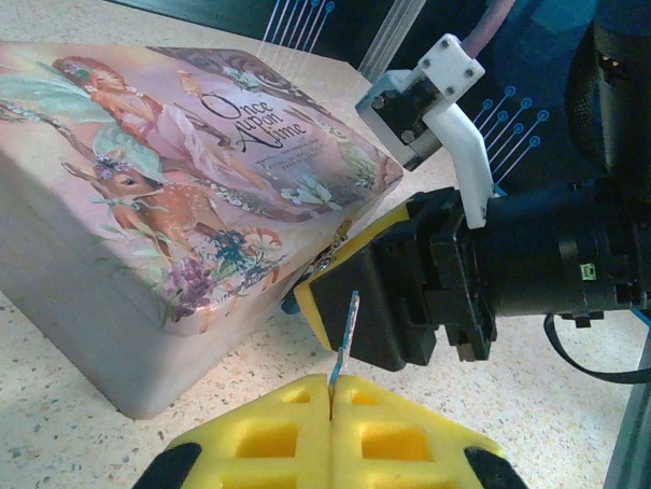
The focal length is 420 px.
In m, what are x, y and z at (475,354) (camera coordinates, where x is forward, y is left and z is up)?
(0.176, -0.063, -0.047)

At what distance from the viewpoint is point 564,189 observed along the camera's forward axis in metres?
0.176

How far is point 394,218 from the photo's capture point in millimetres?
240

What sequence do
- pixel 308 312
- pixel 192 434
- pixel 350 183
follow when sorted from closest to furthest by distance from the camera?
pixel 192 434, pixel 308 312, pixel 350 183

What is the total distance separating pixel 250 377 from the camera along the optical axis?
235mm

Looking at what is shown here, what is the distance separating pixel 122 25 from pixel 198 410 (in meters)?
0.473

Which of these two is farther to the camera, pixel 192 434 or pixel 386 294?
pixel 386 294

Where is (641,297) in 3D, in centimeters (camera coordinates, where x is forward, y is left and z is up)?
(15.6, -11.9, -2.0)

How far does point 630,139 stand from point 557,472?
0.882 feet

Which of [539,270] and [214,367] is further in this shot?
[214,367]

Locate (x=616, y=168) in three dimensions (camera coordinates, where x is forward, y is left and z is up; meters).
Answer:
(0.138, -0.097, 0.025)

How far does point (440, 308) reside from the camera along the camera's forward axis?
171 mm

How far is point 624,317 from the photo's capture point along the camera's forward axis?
1.892 feet

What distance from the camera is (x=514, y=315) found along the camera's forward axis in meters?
0.186

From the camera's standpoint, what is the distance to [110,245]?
0.147 m

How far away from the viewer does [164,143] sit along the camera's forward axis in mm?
204

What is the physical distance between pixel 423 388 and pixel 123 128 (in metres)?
0.246

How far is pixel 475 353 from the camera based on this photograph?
176mm

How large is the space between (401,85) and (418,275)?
0.260 feet

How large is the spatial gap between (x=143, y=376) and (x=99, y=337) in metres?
0.025

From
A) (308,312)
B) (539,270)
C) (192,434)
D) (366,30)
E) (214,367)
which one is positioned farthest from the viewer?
(366,30)

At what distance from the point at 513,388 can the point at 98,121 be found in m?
0.347
